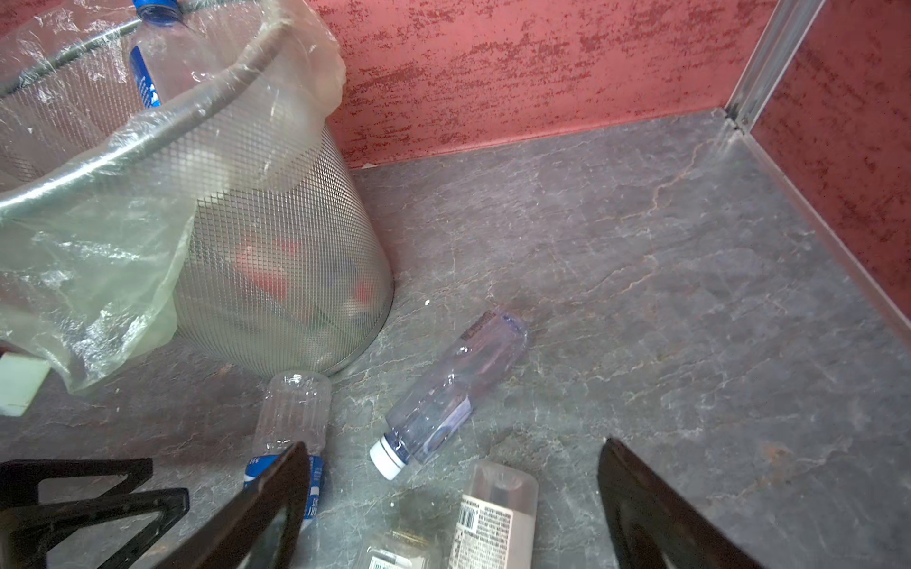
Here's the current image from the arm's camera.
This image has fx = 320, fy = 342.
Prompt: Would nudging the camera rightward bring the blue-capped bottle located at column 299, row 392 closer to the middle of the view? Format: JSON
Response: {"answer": "no"}

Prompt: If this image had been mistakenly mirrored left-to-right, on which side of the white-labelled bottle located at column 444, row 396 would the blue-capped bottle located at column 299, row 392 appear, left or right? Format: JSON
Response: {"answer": "right"}

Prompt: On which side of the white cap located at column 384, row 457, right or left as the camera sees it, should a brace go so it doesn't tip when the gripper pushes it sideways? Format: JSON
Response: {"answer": "left"}

